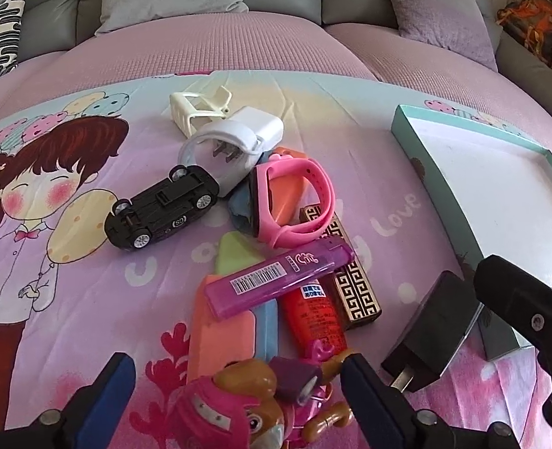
Which sits closer to the camera, the spot at pixel 425,255 or the spot at pixel 398,201, in this frame? spot at pixel 425,255
does the spot at pixel 284,101 exceed 7 inches in distance from the camera
(yes/no) yes
By what amount is the spot at pixel 70,142 deeper than the spot at pixel 194,177 in inches? Leave out the unit. 2.2
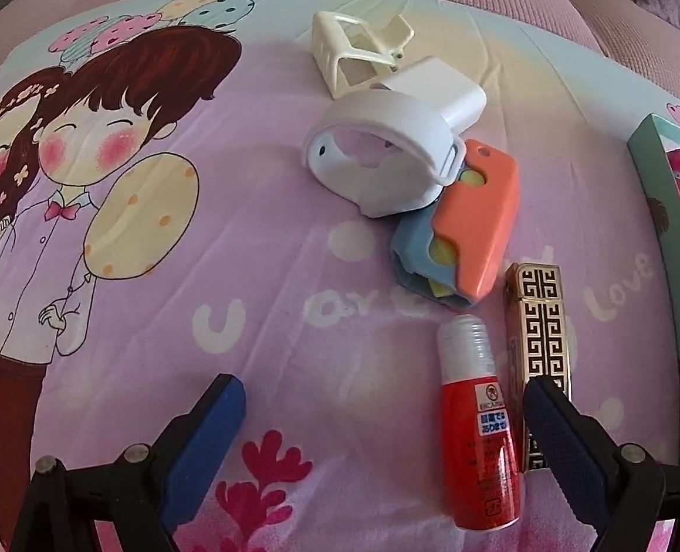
Which sits closer to the camera, the spot at pixel 648,456 or the spot at pixel 147,353, in this frame? spot at pixel 648,456
does the spot at pixel 418,105 exceed 3 inches in distance from the camera
(yes/no) yes
